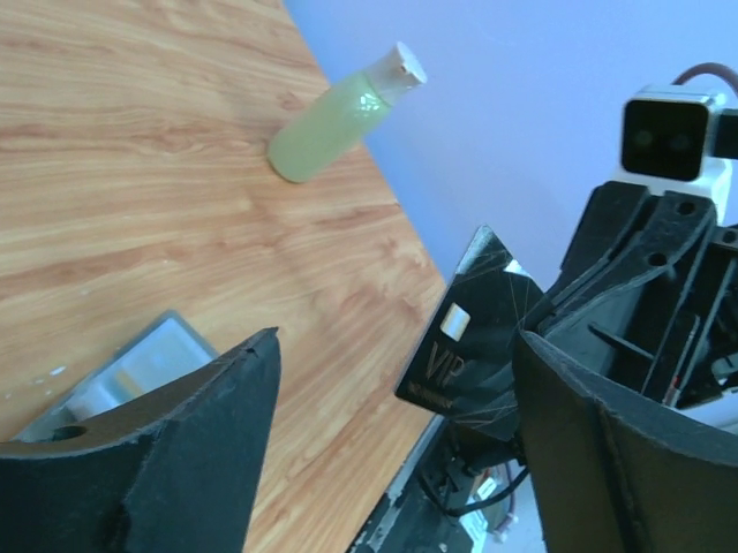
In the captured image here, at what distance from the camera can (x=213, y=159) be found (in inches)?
18.90

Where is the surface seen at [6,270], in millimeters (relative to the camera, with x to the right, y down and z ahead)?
(-201, -3, 287)

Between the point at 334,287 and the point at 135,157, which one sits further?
the point at 334,287

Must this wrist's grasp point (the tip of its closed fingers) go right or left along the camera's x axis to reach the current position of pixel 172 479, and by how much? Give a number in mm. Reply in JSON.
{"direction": "left", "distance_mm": 39}

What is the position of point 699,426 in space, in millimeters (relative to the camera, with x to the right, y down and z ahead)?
(56, 25, 80)

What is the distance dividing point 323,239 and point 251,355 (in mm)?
449

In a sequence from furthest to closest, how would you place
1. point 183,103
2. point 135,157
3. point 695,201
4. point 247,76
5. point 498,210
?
1. point 498,210
2. point 247,76
3. point 183,103
4. point 135,157
5. point 695,201

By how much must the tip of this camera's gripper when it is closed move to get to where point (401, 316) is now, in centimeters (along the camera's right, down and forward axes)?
(3.4, 3.1, 47.7)

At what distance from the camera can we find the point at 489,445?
52.6cm

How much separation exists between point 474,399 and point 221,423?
0.089m

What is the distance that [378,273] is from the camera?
24.85 inches

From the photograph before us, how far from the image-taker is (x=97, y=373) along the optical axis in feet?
0.953

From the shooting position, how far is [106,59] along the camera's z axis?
0.431m

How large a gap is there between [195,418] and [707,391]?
0.342m

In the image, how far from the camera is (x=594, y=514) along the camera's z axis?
85 millimetres

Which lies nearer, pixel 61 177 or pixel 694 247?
pixel 694 247

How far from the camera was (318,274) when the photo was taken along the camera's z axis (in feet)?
1.725

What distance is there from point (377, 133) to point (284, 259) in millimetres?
428

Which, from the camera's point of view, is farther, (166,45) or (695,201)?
(166,45)

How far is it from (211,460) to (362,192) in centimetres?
63.0

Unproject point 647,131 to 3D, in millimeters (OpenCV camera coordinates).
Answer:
(143, -74, 246)

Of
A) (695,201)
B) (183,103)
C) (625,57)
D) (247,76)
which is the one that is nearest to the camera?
(695,201)

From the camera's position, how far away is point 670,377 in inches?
8.24

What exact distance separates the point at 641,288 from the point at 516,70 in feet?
2.000

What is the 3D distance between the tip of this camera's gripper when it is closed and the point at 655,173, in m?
0.191

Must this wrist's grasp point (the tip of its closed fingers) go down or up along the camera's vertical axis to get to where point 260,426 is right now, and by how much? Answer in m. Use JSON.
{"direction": "down", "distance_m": 0.020}

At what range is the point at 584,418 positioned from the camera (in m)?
0.091
